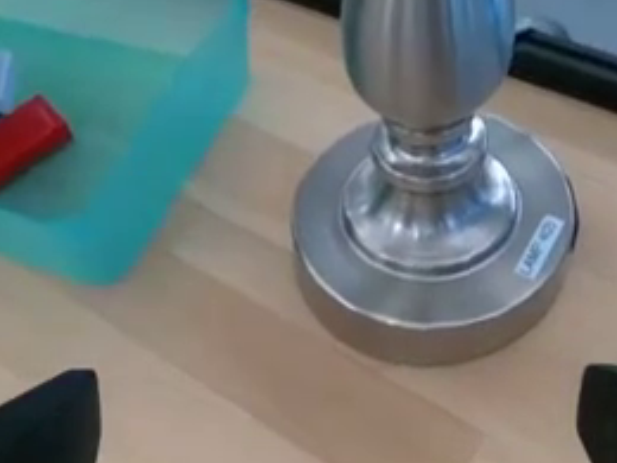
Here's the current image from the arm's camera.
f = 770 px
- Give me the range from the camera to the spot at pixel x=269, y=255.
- approx. 39.3 centimeters
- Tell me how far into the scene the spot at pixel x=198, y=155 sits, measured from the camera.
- approx. 42.9 centimeters
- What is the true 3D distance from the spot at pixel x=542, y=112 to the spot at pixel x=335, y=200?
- approx. 14.0 centimeters
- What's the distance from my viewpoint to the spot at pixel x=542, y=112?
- approx. 42.6 centimeters
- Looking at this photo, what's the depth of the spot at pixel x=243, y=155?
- approx. 43.5 centimeters
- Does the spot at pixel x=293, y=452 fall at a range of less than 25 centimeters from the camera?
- no
